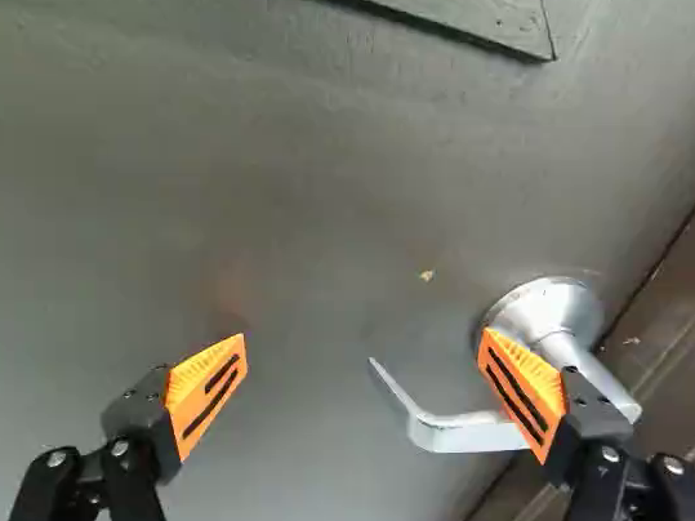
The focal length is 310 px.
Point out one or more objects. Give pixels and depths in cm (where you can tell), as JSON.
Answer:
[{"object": "lever handle", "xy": [460, 433]}, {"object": "closed black door", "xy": [87, 208], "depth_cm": 14.6}, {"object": "round rosette", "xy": [551, 308], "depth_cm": 19.0}]

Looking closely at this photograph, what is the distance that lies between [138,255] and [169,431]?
3.50 inches

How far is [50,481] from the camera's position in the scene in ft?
0.299

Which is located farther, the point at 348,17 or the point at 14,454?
the point at 14,454

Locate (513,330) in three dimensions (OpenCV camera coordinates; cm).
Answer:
(10.7, 4.6, 19.4)

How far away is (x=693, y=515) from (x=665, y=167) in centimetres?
17.3

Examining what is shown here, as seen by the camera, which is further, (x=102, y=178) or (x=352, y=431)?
(x=352, y=431)

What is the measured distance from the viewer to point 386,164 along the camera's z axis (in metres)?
0.152

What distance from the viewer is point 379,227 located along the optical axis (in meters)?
0.166

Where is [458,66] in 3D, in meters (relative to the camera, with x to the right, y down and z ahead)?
(0.049, -0.085, 0.137)

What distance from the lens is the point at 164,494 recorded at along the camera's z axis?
24.7 centimetres

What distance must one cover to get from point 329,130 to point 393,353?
0.474 feet

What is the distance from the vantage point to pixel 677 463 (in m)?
0.094

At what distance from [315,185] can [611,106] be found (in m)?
0.152

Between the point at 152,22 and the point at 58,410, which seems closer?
the point at 152,22

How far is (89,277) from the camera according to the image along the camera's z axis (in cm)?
16.1

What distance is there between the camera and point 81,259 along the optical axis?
0.512 feet

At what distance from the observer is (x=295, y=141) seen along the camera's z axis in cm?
14.3
